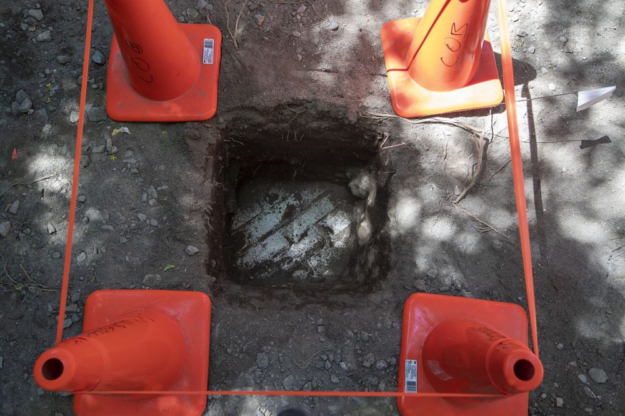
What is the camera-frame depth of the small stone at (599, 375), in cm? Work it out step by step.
Edge pixels: (588, 375), (607, 375)
Actual size across the line of sight ≈ 10.0 cm
Size in the image = 607 - 588 = 19 px
Focal length ≈ 410 px
Depth = focal length × actual size / size in the image = 410 × 10.0 / 19 = 215.8 cm
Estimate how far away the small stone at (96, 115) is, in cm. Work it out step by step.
Edge pixels: (86, 115), (107, 115)
Actual size across the line of sight ≈ 12.0 cm
Size in the image = 107 - 86 = 21 px
Depth = focal length × actual size / size in the image = 410 × 12.0 / 21 = 234.3 cm
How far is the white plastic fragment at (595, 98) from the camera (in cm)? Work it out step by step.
Edge pixels: (577, 101), (615, 88)
Actual size across the line of sight ≈ 22.3 cm
Size in the image = √((615 - 577)² + (101 - 88)²) = 40 px
Depth = focal length × actual size / size in the image = 410 × 22.3 / 40 = 228.6 cm
